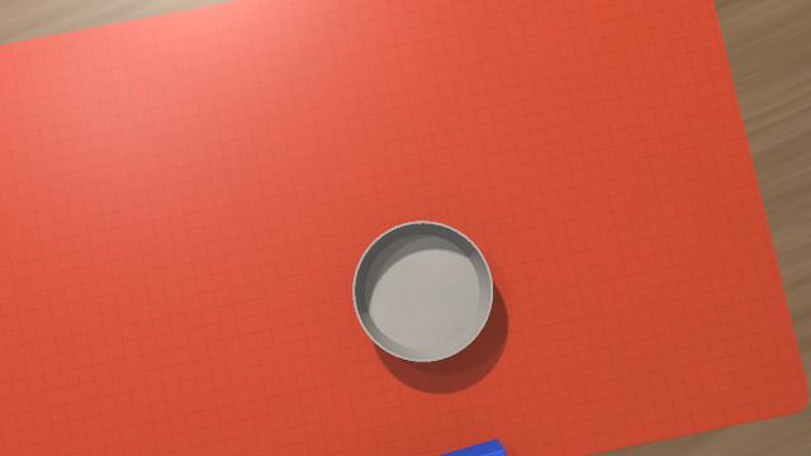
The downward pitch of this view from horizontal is 84 deg.
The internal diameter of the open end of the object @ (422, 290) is 6.9 centimetres.
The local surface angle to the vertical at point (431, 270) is 90 deg.
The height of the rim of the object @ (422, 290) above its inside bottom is 1.6 centimetres.
